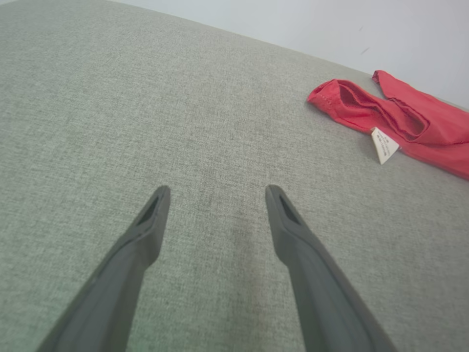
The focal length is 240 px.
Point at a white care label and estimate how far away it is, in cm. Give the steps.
Location: (387, 145)
Edge pixels: (372, 136), (391, 155)
Apparent span = sqrt((391 - 372)^2 + (155 - 136)^2) = 27 px
Actual span ≈ 2.2 cm
Distance from the camera = focal length * actual span / apparent span = 240 * 2.2 / 27 = 19.6 cm
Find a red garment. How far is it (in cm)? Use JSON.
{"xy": [439, 133], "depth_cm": 19.5}
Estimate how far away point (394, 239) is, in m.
0.14
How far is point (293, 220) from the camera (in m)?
0.09
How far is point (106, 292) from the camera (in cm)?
6.2
